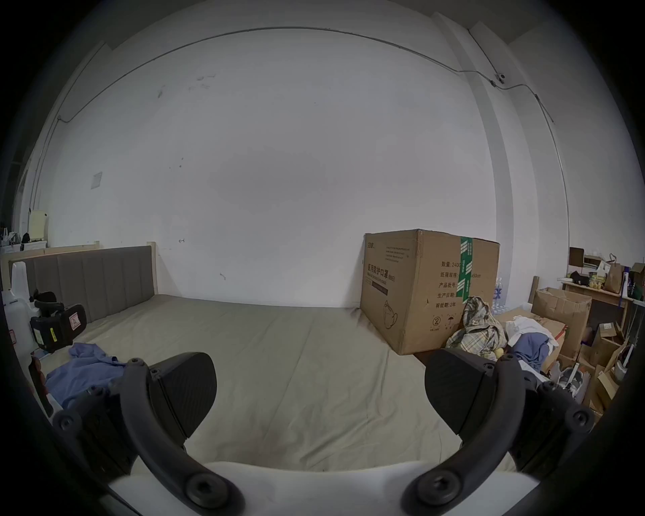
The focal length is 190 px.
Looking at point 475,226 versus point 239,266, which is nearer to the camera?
point 239,266

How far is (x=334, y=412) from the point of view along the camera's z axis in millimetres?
384

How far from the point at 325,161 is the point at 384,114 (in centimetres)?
65.9

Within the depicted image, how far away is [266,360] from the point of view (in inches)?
23.24

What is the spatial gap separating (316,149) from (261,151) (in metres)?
0.37

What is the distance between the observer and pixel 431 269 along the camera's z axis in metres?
0.64

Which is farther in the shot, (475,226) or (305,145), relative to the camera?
(475,226)

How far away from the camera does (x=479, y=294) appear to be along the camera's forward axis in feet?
2.21

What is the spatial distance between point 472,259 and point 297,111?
140.0 centimetres

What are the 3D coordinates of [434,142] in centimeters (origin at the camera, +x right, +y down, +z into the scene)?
(91.8, -95.2, 120.4)

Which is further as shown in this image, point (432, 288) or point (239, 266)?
point (239, 266)

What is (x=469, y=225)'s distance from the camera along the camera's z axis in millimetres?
1312

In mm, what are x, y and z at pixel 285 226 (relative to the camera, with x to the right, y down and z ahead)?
(-232, -199, 1162)

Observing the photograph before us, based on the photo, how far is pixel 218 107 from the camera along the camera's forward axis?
1009 millimetres

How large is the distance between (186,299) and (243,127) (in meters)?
1.25

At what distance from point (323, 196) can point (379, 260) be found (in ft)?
1.78

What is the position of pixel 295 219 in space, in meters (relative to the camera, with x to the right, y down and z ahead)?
(-0.167, -0.246, 1.165)

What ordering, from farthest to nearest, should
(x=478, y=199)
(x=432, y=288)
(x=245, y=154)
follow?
(x=478, y=199)
(x=245, y=154)
(x=432, y=288)

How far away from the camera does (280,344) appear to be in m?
0.71

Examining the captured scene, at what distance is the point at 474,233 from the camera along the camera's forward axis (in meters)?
1.33

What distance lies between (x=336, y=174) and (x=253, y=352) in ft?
3.60

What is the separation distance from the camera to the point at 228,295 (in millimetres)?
1161

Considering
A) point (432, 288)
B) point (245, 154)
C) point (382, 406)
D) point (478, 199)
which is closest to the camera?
point (382, 406)
